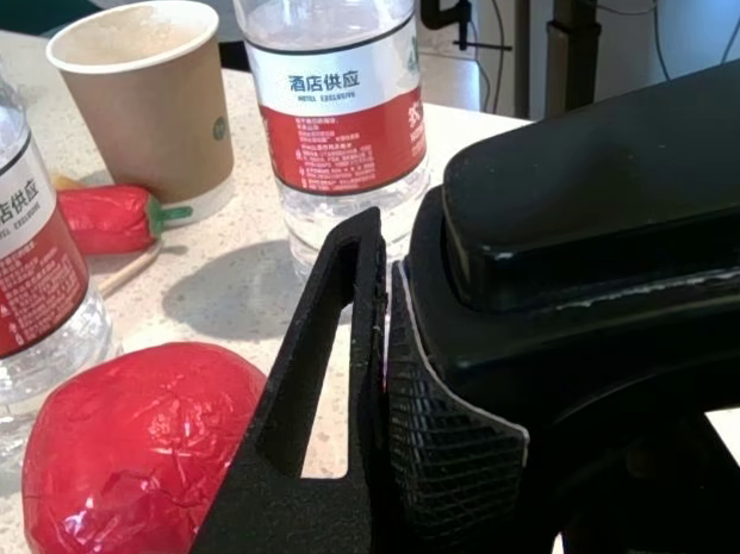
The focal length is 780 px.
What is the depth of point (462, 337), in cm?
7.2
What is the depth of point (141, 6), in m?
0.40
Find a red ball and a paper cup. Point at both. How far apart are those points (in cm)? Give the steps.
Red ball: at (135, 472), depth ≈ 19.9 cm
Paper cup: at (150, 98), depth ≈ 34.9 cm
Gap in the image plane ≈ 13.9 cm
Depth gap = 34.9 - 19.9 = 15.0 cm
Total distance = √(gap in the image plane² + depth gap²) = √(13.9² + 15.0²) = 20.5 cm
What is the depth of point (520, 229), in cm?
7.2
